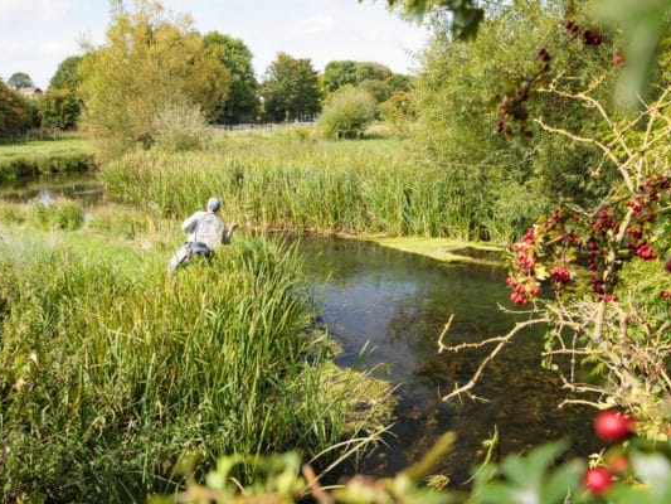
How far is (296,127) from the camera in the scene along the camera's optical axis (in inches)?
1424

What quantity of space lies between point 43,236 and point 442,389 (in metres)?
5.91

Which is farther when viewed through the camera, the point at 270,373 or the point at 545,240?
the point at 270,373

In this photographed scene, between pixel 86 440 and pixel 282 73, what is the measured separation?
66.9m

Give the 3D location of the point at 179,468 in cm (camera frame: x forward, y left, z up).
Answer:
(391, 103, -143)

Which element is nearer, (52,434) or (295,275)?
(52,434)

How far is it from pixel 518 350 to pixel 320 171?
8.77m

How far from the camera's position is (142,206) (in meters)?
16.7

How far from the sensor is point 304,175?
15.3 m

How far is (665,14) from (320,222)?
14.5 m

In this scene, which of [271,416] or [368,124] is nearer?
[271,416]

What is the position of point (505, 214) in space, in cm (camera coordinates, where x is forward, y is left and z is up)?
(1227, -355, 77)

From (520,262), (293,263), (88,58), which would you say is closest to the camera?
(520,262)

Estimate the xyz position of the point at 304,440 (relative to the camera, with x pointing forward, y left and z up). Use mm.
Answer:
(5139, 274, -1639)

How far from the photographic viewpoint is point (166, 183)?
1649cm

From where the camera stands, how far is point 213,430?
15.0 feet

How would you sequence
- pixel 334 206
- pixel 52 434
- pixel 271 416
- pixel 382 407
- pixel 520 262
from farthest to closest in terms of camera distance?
pixel 334 206 → pixel 382 407 → pixel 271 416 → pixel 52 434 → pixel 520 262

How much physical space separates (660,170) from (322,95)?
74141mm

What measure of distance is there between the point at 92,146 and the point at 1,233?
24785mm

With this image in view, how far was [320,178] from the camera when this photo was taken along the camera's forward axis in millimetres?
15167

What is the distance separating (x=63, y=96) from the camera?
48.2 metres

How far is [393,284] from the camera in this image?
35.6 feet

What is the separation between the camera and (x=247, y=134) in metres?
39.3
